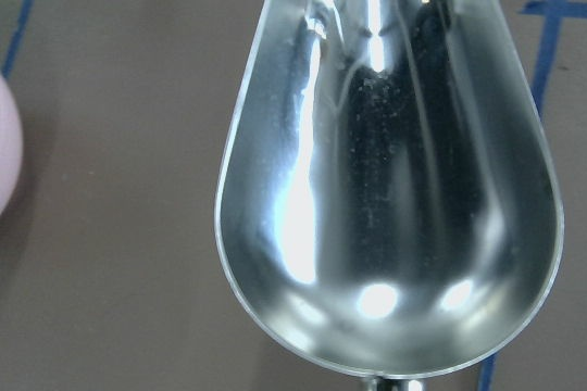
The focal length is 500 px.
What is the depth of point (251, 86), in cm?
14.1
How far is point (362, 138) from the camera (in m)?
0.15
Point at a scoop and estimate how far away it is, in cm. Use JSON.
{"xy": [389, 212], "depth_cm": 14.5}
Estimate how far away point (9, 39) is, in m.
0.40
